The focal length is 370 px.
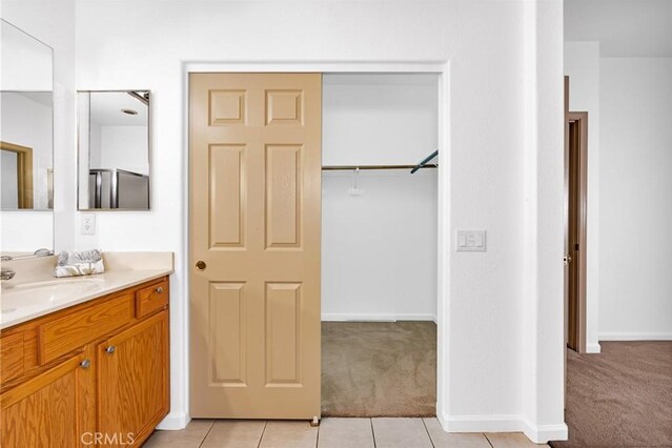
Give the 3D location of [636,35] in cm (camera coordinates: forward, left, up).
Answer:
(311, -254, 160)

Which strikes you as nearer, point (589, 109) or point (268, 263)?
point (268, 263)

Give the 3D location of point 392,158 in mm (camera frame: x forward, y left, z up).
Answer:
(4217, -650, 751)

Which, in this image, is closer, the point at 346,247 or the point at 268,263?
the point at 268,263

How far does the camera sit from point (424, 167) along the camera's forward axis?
395 centimetres

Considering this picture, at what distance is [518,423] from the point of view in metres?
2.08

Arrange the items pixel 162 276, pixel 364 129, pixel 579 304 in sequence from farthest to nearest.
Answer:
pixel 364 129 > pixel 579 304 > pixel 162 276

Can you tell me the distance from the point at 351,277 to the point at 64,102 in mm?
3061

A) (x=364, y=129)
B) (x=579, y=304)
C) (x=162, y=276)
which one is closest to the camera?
(x=162, y=276)

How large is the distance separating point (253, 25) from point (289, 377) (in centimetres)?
204

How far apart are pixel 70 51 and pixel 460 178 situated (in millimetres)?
2343

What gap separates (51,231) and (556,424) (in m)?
2.93

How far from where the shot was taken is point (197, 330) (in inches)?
85.4

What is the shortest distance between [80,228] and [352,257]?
2.72 metres

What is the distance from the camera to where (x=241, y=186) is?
7.14ft

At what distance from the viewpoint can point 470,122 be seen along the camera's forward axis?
2.11 meters

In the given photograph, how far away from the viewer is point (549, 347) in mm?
2019

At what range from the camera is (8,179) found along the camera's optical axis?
1.75 m

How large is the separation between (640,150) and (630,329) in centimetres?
175

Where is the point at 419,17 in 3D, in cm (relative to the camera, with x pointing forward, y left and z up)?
(211, -48, 118)

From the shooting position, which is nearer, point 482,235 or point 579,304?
point 482,235

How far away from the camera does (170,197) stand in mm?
2132

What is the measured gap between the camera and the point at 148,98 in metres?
2.11
